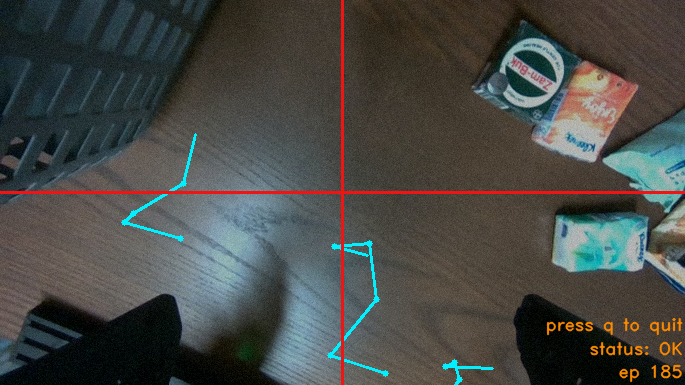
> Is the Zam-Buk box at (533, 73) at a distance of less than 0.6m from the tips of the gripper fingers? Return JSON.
{"answer": true}
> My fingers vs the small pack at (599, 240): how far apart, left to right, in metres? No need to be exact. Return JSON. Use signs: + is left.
{"left_m": -0.24}
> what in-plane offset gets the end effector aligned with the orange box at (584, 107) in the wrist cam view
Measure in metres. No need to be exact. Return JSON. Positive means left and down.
{"left_m": -0.20, "down_m": -0.01}
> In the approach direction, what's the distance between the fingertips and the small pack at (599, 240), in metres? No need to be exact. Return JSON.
{"answer_m": 0.20}
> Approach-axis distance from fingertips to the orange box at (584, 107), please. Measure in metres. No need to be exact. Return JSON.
{"answer_m": 0.22}
